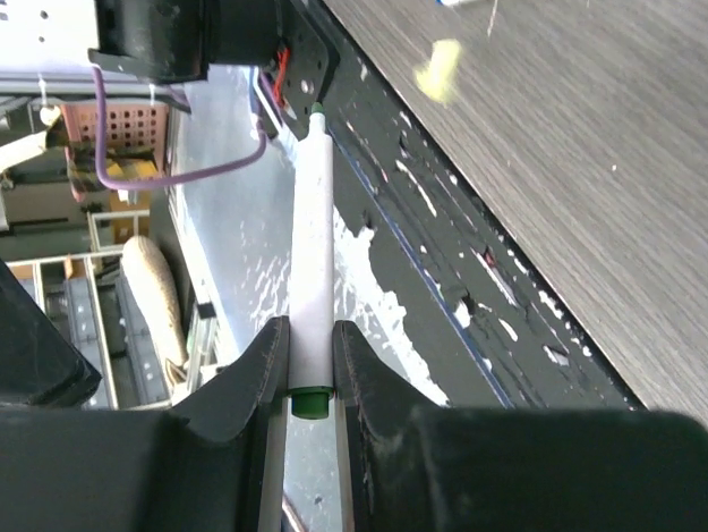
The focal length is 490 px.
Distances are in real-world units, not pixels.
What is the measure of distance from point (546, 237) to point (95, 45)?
13.01 inches

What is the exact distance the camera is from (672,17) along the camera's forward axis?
0.582 feet

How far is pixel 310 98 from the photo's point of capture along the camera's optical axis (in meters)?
0.388

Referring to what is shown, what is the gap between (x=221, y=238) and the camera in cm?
67.5

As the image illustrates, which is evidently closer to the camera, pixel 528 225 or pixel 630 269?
pixel 630 269

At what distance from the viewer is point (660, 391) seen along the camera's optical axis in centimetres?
19.7

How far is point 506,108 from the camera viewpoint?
0.241 metres

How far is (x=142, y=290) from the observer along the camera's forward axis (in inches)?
44.13

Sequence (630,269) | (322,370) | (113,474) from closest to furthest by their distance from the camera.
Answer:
(113,474) → (322,370) → (630,269)

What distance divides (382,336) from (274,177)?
215 mm

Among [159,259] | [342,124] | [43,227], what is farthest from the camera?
[43,227]

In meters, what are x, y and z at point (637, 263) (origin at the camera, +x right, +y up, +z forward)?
(0.111, 0.001, 0.199)

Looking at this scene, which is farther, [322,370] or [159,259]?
[159,259]

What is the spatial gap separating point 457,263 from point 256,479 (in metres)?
0.233

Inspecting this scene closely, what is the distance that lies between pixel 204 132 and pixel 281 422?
2.178 ft

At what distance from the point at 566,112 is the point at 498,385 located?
0.141 m

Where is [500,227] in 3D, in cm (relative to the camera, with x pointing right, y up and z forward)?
(7.5, 2.0, 25.8)

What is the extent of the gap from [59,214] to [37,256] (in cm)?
45.8

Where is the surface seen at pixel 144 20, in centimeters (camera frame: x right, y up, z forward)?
(-14.8, 17.2, 33.4)

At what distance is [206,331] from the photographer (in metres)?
0.775

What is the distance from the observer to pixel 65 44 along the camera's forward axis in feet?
1.119

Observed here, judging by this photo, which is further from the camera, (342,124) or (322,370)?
(342,124)

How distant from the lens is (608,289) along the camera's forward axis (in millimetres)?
210
